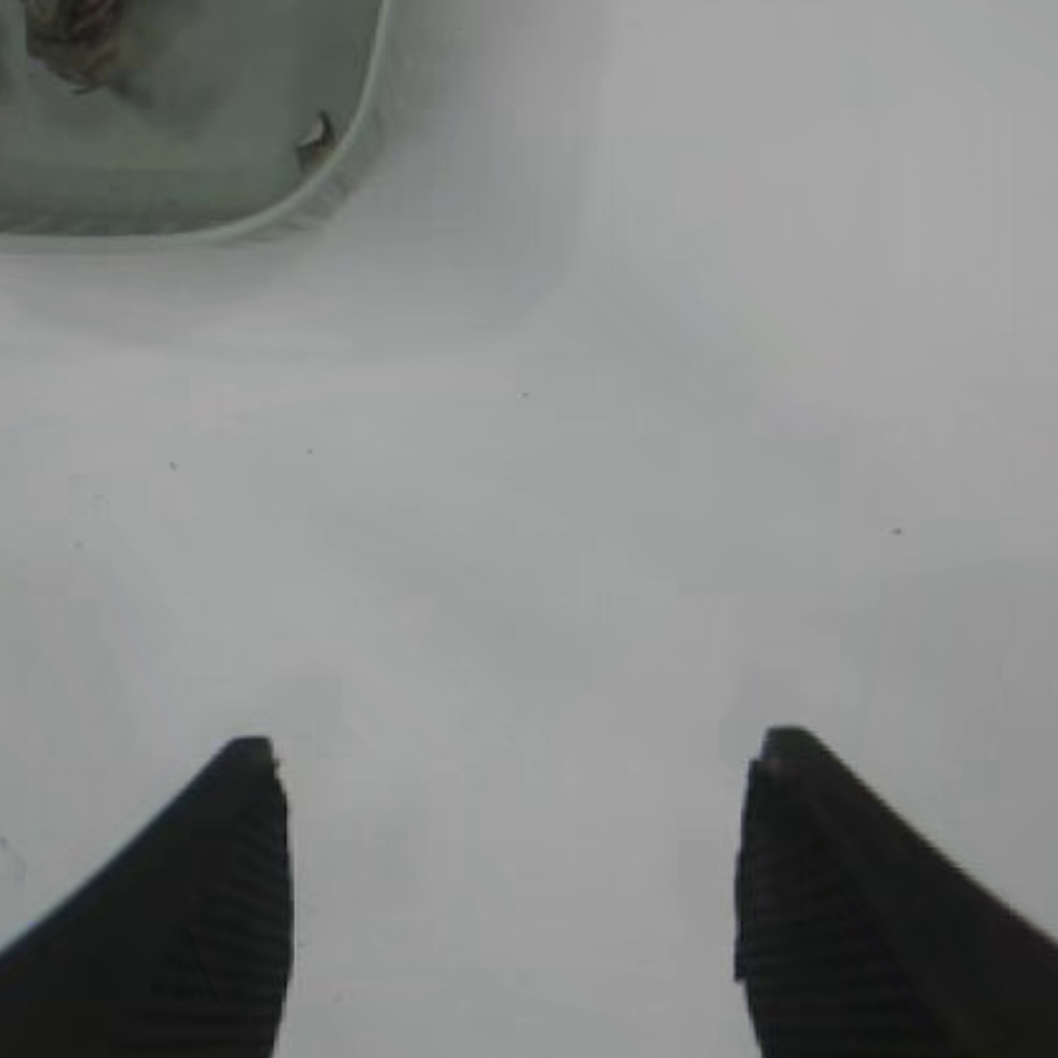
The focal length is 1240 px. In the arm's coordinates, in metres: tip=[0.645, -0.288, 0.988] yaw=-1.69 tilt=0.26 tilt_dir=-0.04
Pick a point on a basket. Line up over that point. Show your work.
Basket: pixel (257, 36)
Spot straight below the gripper: (509, 481)
Error right in the image: about -0.060 m
Error up in the image: about 0.108 m
Image right, in the arm's axes = (cos(yaw), sin(yaw)) = (cos(-1.69), sin(-1.69)) = (-0.119, -0.993)
Image up, in the arm's axes = (-sin(yaw), cos(yaw)) = (0.993, -0.119)
Move = error right * image right + error up * image up = -0.060 * (-0.119, -0.993) + 0.108 * (0.993, -0.119) = (0.114, 0.047) m
Target = tip + move = (0.645, -0.288) + (0.114, 0.047) = (0.759, -0.241) m
Length of the move = sqrt(0.114^2 + 0.047^2) = 0.123 m
Lined up to begin with (within 0.02 m)? 0.123 >= 0.02, so no
